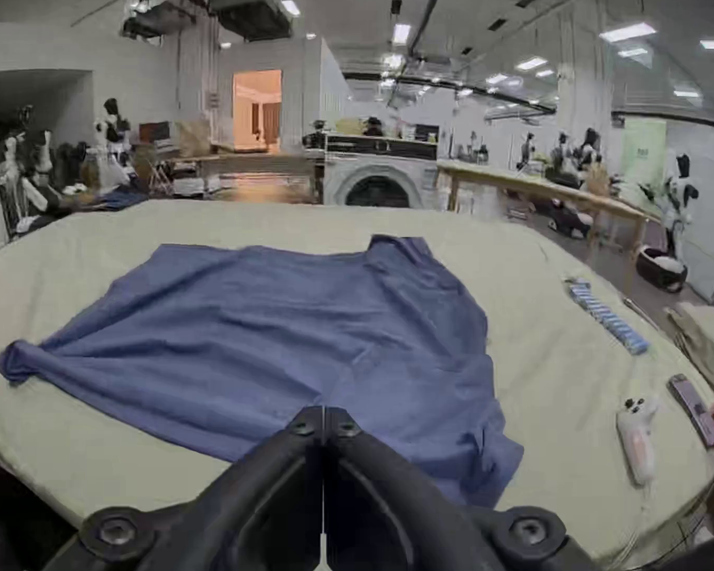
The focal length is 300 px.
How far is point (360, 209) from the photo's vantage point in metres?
1.069

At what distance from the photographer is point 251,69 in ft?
16.321

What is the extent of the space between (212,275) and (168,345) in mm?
199

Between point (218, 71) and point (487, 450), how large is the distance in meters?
7.304

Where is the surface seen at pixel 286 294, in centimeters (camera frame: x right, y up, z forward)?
(-10.9, -1.5, 45.6)

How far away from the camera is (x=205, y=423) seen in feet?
0.755

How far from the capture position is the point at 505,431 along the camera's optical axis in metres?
0.269

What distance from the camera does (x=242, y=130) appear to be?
5.677 metres

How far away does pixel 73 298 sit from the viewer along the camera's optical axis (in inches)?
14.72

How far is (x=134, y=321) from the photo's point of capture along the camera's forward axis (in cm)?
33.4

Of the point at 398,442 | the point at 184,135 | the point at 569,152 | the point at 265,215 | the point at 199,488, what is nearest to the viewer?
the point at 199,488

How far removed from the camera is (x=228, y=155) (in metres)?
1.498

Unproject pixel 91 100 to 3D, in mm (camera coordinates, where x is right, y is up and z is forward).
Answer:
(-4107, 2974, 2768)

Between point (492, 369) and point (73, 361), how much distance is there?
518 millimetres

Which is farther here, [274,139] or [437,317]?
[274,139]

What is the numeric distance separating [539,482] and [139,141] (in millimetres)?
6150

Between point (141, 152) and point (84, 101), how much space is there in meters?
1.502

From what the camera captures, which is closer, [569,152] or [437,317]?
[437,317]

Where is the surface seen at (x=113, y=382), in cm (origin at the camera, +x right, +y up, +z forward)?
(-25.3, -10.6, 23.2)

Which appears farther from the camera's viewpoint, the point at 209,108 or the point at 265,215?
the point at 209,108

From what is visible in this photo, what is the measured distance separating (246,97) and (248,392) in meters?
6.927

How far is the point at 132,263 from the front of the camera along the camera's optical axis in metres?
0.524

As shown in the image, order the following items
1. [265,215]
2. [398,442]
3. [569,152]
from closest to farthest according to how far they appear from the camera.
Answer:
[398,442]
[265,215]
[569,152]
